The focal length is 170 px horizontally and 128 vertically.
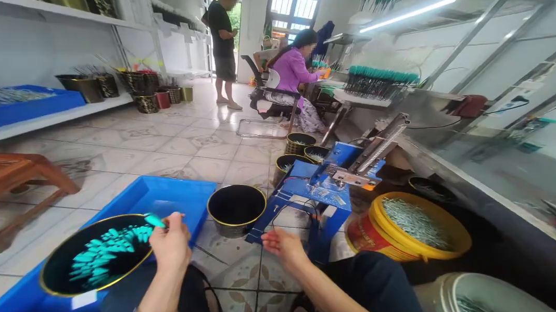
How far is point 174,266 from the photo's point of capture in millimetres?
265

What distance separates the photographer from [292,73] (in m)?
1.393

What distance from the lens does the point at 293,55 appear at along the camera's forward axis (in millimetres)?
1289

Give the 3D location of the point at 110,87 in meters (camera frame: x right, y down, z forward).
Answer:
(-1.684, -0.913, 1.547)

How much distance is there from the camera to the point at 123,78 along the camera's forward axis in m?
1.699

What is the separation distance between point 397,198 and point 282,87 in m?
1.347

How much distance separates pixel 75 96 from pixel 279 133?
1979 millimetres

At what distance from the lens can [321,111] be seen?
7.357 ft

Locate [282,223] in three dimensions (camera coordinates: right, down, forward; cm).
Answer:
(2.3, 48.5, 92.3)

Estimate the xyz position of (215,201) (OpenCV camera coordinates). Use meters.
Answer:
(-0.442, 0.426, 1.154)

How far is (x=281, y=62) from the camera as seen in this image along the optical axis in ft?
4.373

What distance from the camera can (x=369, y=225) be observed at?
74.7cm

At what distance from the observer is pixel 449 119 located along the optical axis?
841 mm

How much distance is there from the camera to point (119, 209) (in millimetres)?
739

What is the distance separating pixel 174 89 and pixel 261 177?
6.838ft

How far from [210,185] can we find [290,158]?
21.10 inches

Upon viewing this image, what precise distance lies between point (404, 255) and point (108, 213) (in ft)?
4.014

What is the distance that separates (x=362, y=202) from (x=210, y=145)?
4.492 ft
